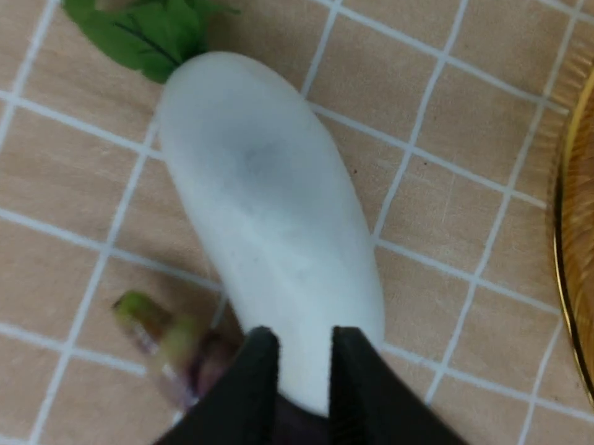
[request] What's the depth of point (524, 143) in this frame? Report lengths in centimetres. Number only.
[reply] 25.0
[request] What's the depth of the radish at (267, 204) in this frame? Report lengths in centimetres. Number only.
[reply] 17.9
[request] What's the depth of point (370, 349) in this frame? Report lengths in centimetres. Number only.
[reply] 10.3
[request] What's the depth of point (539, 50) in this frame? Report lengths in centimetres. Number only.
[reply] 25.0
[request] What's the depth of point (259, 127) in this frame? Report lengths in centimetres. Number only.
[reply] 18.0
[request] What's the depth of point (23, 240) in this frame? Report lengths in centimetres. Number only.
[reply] 21.2
